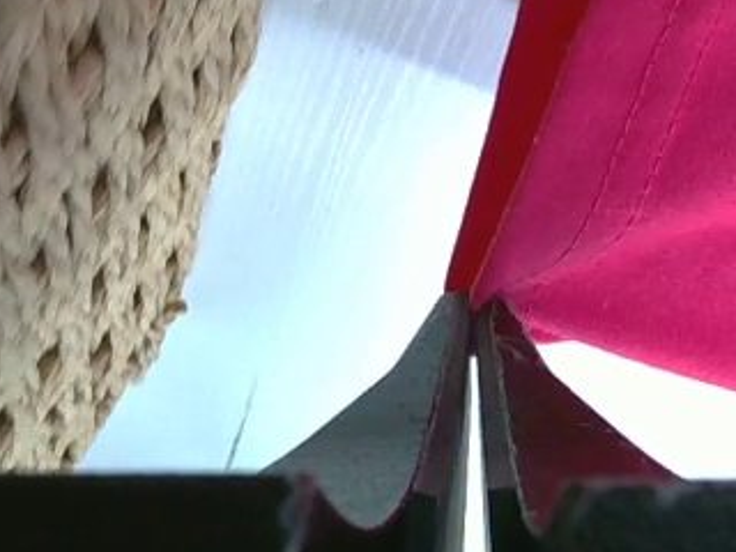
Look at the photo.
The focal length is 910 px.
[request] From the camera, how far is the point at column 727, row 417? I need it in cm.
[reply] 23.9 cm or so.
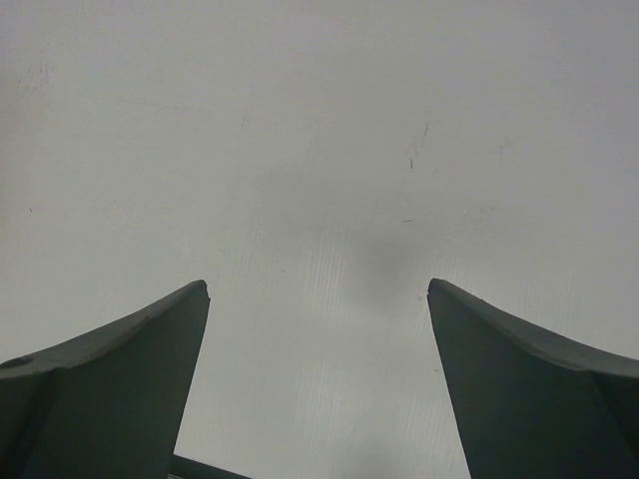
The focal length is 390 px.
[request] From the camera, how far is the point at column 81, row 318? I need it in cm.
[reply] 52.7 cm or so.
